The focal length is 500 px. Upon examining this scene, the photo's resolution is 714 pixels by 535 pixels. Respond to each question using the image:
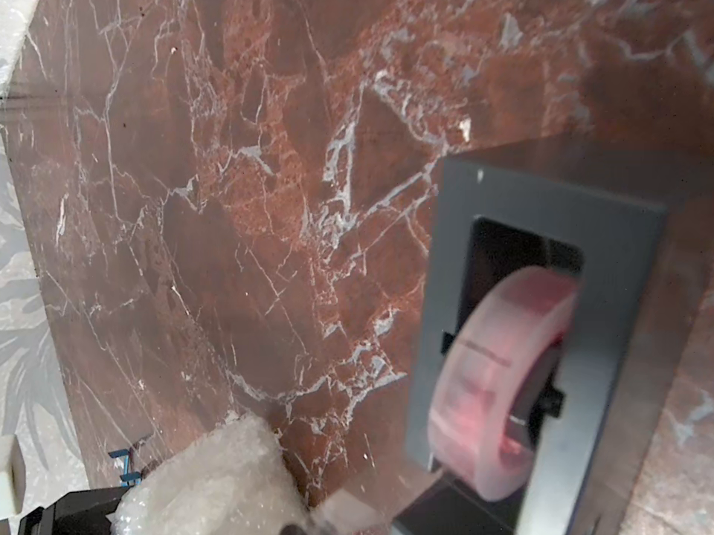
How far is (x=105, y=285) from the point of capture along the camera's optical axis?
19.02 inches

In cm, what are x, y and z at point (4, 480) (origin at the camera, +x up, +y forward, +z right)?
(-9.7, 22.8, -17.3)

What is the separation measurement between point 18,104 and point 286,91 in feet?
1.772

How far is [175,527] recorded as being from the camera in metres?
0.225

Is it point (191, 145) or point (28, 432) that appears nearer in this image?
point (191, 145)

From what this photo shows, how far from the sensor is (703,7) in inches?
4.83

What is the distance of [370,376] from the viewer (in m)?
0.230

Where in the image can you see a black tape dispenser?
(555, 197)

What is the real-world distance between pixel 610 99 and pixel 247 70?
168 mm

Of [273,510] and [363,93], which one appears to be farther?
[273,510]

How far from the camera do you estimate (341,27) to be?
197 millimetres

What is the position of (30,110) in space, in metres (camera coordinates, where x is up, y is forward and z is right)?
(0.174, 0.550, -0.387)

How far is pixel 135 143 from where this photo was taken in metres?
0.359

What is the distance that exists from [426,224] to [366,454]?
0.115m

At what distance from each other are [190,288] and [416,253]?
0.205 metres

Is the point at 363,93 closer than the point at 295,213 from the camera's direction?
Yes

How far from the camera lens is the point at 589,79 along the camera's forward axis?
0.142 metres

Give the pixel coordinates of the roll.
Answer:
(502,380)

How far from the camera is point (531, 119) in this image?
0.155m
